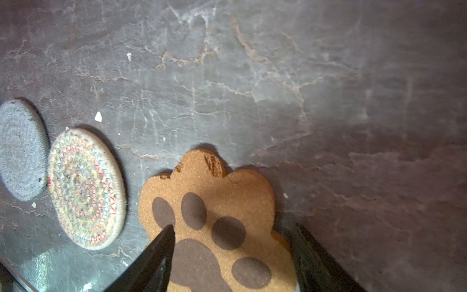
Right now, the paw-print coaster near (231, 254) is 0.019 metres from the gripper tips.
